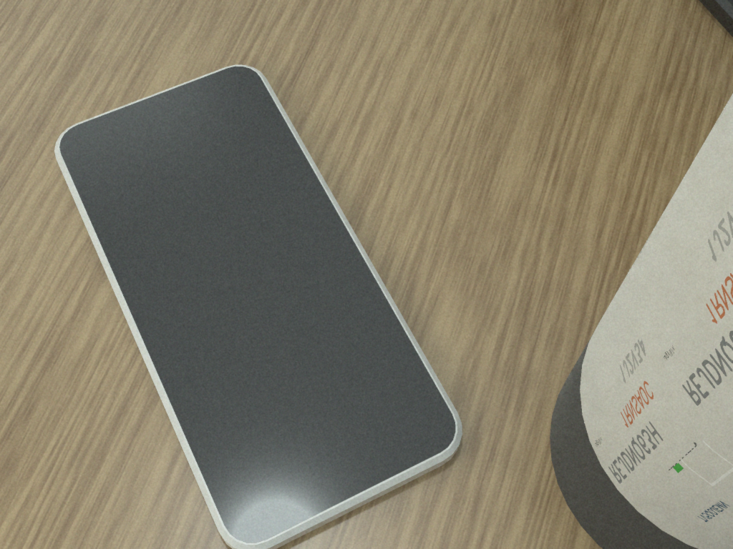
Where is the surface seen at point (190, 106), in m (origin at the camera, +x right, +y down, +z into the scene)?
(-0.057, -0.055, 0.317)

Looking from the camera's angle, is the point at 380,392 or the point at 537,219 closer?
the point at 380,392

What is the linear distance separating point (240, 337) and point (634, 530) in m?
0.119

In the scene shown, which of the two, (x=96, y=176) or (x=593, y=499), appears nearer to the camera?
(x=593, y=499)

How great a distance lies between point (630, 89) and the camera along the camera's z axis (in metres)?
0.335

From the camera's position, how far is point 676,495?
0.684 ft

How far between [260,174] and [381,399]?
8.3 cm

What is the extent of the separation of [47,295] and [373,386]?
0.339ft

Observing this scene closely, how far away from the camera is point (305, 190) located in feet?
0.997

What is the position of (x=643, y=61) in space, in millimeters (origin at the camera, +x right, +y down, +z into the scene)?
(97, -75, 340)

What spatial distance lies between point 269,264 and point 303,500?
0.236ft

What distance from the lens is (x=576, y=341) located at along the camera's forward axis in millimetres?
292

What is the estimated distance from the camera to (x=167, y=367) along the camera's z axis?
0.277m

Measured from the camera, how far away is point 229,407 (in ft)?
0.891

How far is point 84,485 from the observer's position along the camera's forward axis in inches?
10.60

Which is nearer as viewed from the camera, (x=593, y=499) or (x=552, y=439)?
(x=593, y=499)

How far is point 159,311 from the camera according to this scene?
0.284 metres
